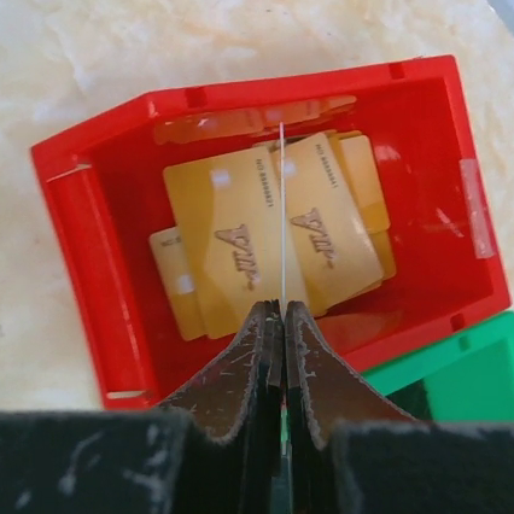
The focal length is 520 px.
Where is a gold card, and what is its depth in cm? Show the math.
Pixel: (222, 187)
Edge pixels: (186, 254), (280, 229)
Size in the image = √((280 - 186)² + (254 - 229)²) = 97 px
Actual size ≈ 4.9 cm
Distance from the camera = focal length · actual size / size in the image = 520 · 4.9 / 97 = 26.3 cm
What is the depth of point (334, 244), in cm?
27.7
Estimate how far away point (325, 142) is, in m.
0.278
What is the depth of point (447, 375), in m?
0.279
